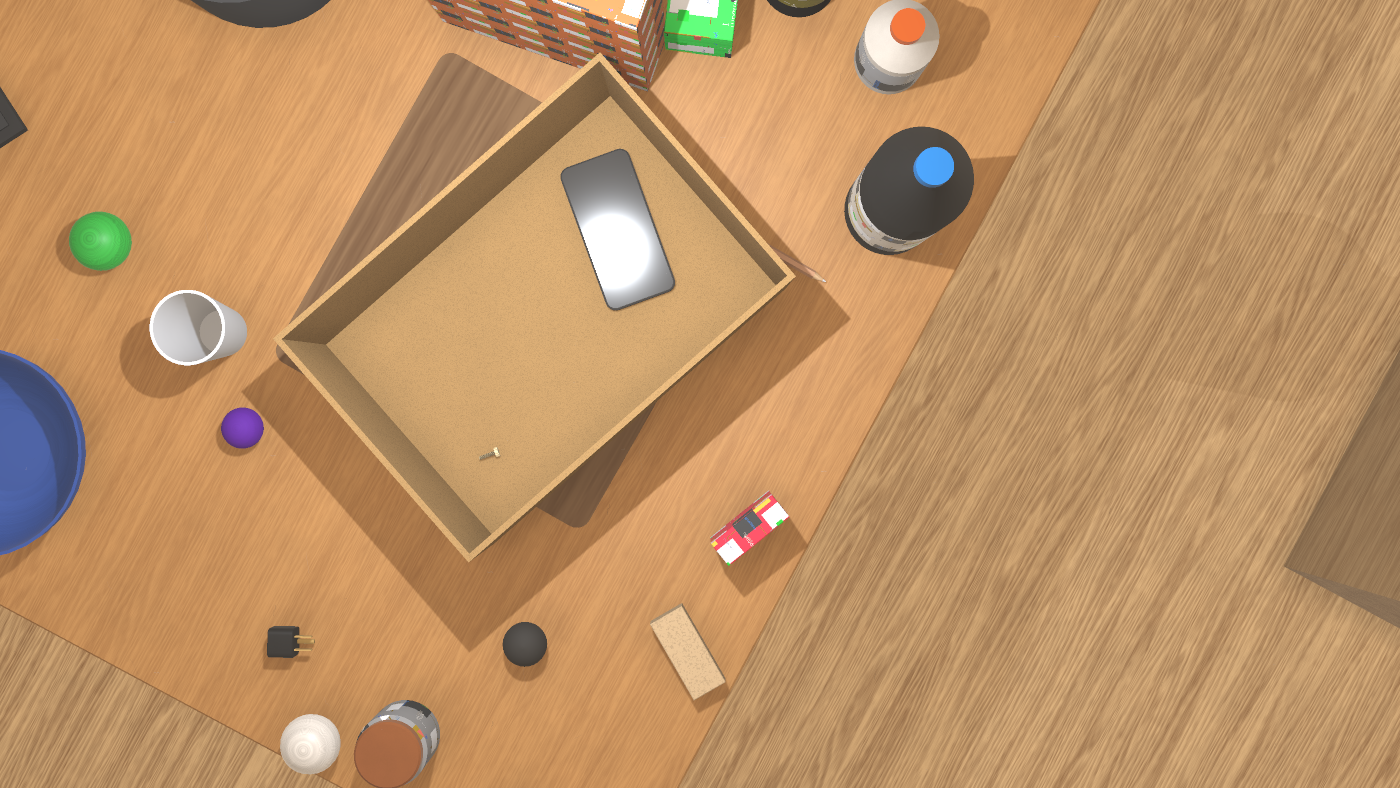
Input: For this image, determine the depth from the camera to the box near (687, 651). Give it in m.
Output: Roughly 1.56 m from the viewpoint.
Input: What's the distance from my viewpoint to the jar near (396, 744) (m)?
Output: It's 1.49 m away.
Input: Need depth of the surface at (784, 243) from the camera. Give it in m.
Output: 1.58 m.
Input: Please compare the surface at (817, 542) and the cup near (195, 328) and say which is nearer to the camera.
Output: The cup near (195, 328), I think.
